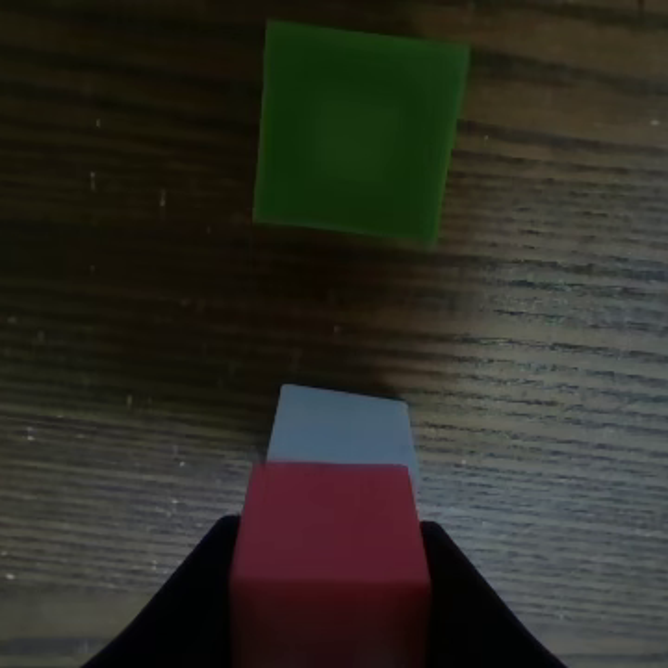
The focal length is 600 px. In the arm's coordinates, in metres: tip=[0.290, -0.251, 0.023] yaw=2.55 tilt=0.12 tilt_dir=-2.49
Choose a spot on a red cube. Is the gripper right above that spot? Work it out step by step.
Red cube: at (327, 568)
Where the gripper would land: (326, 448)
Error right in the picture ≈ 0.001 m
Error up in the picture ≈ 0.014 m (measured parallel to the ground, though from here the point appears below the landing spot)
Picture right, in the arm's axes = (cos(yaw), sin(yaw)) = (cos(2.55), sin(2.55)) = (-0.830, 0.558)
Picture up, in the arm's axes = (-sin(yaw), cos(yaw)) = (-0.558, -0.830)
Move = error right × picture right + error up × picture up = 0.001 × (-0.830, 0.558) + 0.014 × (-0.558, -0.830) = (-0.009, -0.011) m
Goal = tip + move = (0.290, -0.251) + (-0.009, -0.011) = (0.281, -0.262) m
Length of the move = √((-0.009)² + (-0.011)²) = 0.014 m
Lined up (within 0.02 m)? 0.014 < 0.02, so yes
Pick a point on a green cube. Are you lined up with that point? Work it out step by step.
Green cube: at (360, 89)
Where the gripper would land: (326, 448)
Error right in the picture ≈ 0.006 m
Error up in the picture ≈ 0.070 m
Picture right, in the arm's axes = (cos(yaw), sin(yaw)) = (cos(2.55), sin(2.55)) = (-0.830, 0.558)
Picture up, in the arm's axes = (-sin(yaw), cos(yaw)) = (-0.558, -0.830)
Move = error right × picture right + error up × picture up = 0.006 × (-0.830, 0.558) + 0.070 × (-0.558, -0.830) = (-0.044, -0.055) m
Goal = tip + move = (0.290, -0.251) + (-0.044, -0.055) = (0.246, -0.306) m
Length of the move = √((-0.044)² + (-0.055)²) = 0.070 m
Lined up (within 0.02 m)? 0.070 ≥ 0.02, so no
